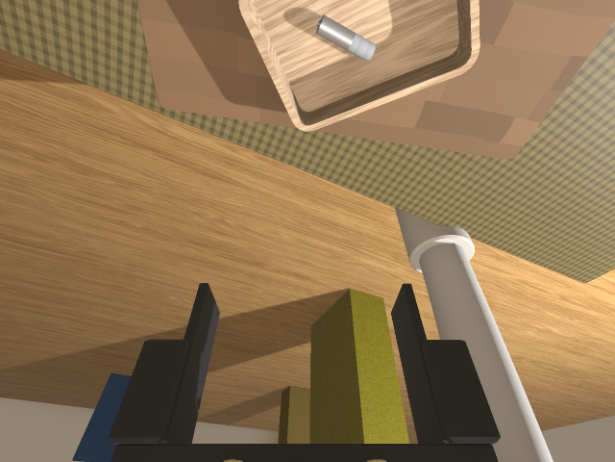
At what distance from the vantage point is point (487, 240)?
0.444m

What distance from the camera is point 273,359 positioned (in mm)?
2352

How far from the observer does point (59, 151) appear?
1068 mm

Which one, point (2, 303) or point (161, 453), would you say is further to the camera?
point (2, 303)

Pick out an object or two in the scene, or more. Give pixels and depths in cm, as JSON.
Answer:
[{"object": "tray", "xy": [345, 78], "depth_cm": 28.5}, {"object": "battery", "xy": [345, 38], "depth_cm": 25.0}]

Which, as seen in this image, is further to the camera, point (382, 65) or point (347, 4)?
point (382, 65)

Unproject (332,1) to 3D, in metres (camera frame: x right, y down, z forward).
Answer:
(0.020, -0.183, 0.244)

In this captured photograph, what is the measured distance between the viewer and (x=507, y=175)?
36.3 centimetres

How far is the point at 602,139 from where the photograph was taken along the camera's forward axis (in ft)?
1.076

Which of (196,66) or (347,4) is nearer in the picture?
(347,4)

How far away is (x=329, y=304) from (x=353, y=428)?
648 millimetres

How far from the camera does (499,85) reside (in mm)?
290

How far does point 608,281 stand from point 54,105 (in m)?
2.491

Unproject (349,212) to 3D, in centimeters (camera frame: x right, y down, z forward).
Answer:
(17.1, -7.7, 124.9)

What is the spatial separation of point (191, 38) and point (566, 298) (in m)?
2.149

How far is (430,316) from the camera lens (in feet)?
6.033

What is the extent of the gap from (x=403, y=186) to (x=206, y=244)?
1193 mm

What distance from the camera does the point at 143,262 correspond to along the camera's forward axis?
151.0cm
